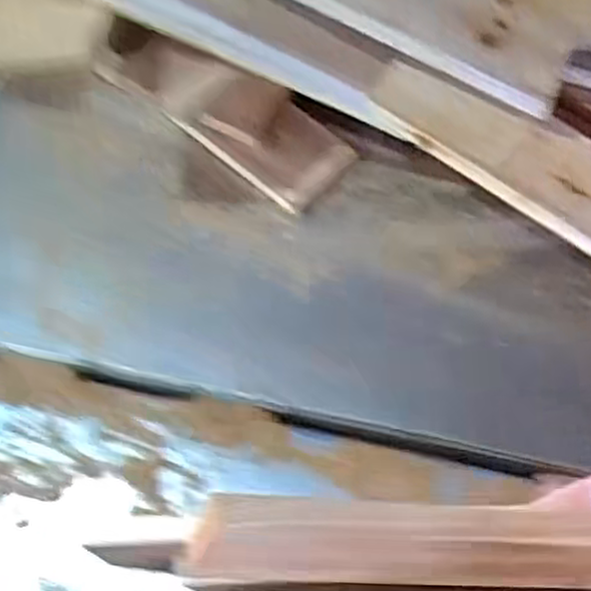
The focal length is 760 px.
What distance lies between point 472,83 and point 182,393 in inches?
12.86

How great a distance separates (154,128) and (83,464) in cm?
31.9

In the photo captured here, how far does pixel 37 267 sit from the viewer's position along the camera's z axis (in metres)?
0.67

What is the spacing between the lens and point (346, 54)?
61.1 cm

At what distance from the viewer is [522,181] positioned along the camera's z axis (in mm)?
554

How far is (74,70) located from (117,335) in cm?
20.9

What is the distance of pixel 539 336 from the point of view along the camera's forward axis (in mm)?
598

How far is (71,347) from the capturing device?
2.121ft

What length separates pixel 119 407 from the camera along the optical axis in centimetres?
63.1

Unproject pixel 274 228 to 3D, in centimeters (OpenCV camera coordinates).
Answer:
(-1.3, -5.5, 67.1)

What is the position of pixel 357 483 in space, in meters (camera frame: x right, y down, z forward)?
(0.049, 0.145, 0.576)

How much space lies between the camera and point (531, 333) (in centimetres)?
60.0

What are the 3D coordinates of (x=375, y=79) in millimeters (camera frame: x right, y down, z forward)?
(67, -170, 618)

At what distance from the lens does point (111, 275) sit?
66.6 cm

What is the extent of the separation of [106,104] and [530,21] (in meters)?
0.41

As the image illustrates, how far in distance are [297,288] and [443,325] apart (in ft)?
0.41

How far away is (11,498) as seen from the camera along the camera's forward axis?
2.006ft

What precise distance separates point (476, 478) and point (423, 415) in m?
0.06
